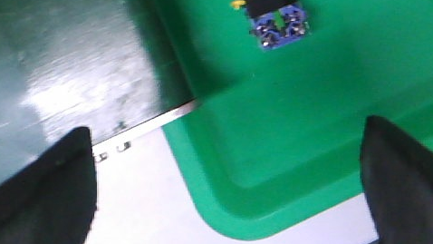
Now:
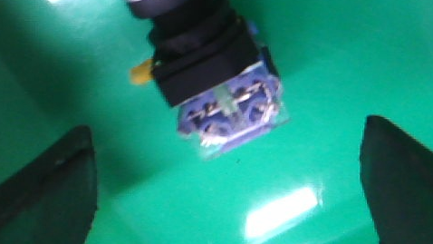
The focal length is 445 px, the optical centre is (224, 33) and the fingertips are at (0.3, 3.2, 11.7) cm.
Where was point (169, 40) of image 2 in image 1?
out of view
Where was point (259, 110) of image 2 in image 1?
[294, 30]
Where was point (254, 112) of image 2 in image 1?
[292, 30]
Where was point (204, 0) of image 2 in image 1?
out of view
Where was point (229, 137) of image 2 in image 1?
[278, 41]
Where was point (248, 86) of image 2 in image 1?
[290, 13]
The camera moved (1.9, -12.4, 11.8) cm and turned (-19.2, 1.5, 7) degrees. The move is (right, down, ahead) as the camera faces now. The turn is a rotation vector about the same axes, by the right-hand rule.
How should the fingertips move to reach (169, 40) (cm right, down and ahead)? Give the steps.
In image 1: out of view, so can't triangulate
Depth ≈ 13.4 cm
Right of the camera = (x − centre x) × depth ÷ focal length = (169 − 224) × 13.4 ÷ 445 = -1.7 cm
Down from the camera = (y − centre y) × depth ÷ focal length = (40 − 33) × 13.4 ÷ 445 = 0.2 cm
From the fingertips = (right, down, depth) − fingertips = (-1.7, 0.2, 13.4) − (0.3, 3.2, 11.7) = (-2.0, -3.0, 1.7) cm
If I closed now, would that point be between the fingertips? no
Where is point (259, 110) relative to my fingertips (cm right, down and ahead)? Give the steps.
In image 1: (294, 30)
Lens distortion: small
With the camera's turn undone = (294, 30) rotated by (19.2, -1.5, -7) degrees = (276, -133)
Shift in y = -133 − 110 = -243 px
Pixels from centre = -133 − 33 = -166 px
Depth = (focal length × move down − pixels from centre × move ahead) ÷ shift = (445 × (-12.4) − (-166) × 11.8) ÷ (-243) = (-5518 − (-1958.8)) ÷ (-243) = -3559.2 ÷ (-243) = 14.6 cm
Right of the camera = (x − centre x) × depth ÷ focal length = (259 − 224) × 14.6 ÷ 445 = 1.1 cm
Down from the camera = (y − centre y) × depth ÷ focal length = (110 − 33) × 14.6 ÷ 445 = 2.5 cm
From the fingertips = (right, down, depth) − fingertips = (1.1, 2.5, 14.6) − (0.3, 3.2, 11.7) = (0.8, -0.7, 2.9) cm
If I closed now, would that point be between the fingertips? no
